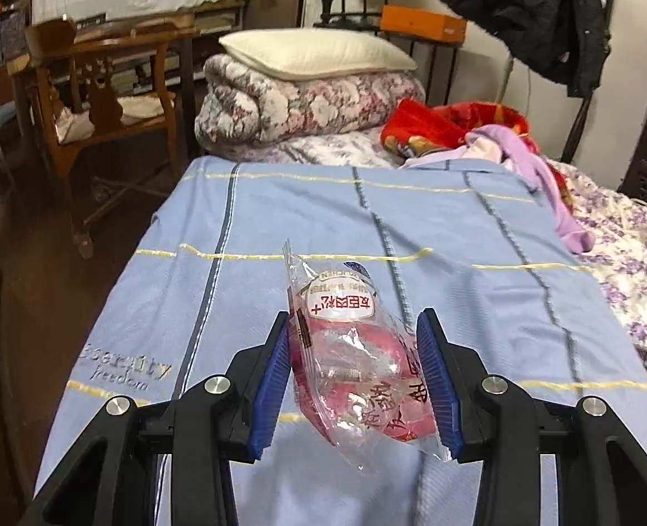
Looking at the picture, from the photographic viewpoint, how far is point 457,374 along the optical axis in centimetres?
8.1

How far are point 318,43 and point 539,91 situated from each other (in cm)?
92.4

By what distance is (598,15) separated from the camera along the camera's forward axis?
0.56m

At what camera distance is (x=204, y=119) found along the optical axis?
1122 millimetres

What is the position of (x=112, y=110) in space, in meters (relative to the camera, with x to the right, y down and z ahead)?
(-0.614, -0.410, 0.775)

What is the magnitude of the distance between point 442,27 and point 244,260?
1325 millimetres

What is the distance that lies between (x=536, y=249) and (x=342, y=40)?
104.7cm

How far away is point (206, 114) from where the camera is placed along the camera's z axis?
3.646ft

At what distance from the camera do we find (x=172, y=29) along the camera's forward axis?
1.14m

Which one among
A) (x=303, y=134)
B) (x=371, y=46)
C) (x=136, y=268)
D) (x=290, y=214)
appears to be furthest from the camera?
(x=371, y=46)

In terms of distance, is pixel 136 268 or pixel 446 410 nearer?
pixel 446 410

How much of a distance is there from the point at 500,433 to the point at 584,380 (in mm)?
237

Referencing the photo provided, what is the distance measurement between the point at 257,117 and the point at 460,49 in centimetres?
113.6

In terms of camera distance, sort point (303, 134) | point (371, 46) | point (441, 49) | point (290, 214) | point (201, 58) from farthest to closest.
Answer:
point (201, 58)
point (441, 49)
point (371, 46)
point (303, 134)
point (290, 214)

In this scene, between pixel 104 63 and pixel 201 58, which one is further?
pixel 201 58

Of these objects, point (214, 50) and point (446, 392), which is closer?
point (446, 392)

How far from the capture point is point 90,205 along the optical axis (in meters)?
1.18

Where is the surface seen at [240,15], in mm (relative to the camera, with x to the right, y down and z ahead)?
(-846, -2259, 2525)

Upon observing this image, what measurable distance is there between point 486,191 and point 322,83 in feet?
2.48

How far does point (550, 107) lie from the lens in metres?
1.09

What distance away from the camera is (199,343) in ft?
0.81

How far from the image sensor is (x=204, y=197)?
388mm

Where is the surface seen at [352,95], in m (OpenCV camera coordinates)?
(0.089, -0.550, 1.035)
